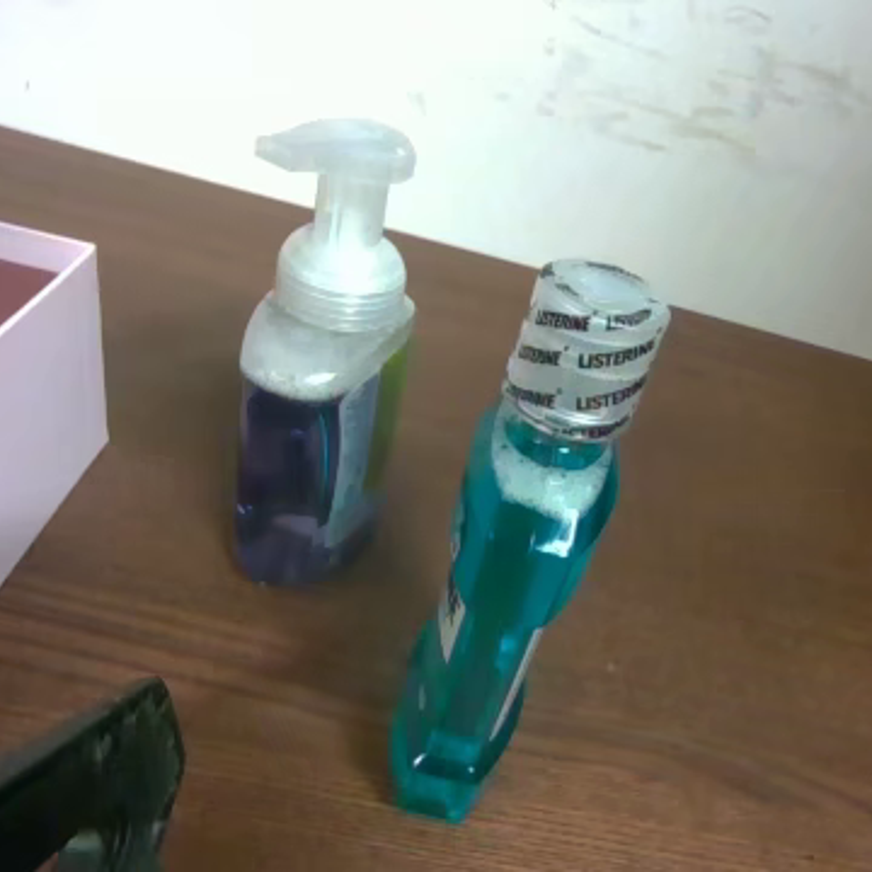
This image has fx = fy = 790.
[INFO] the blue mouthwash bottle at (538, 495) axial distance ahead of gripper (mm): 89
[INFO] the blue mouthwash bottle at (538, 495) lateral position vs fingertips (mm; positive means right): -4
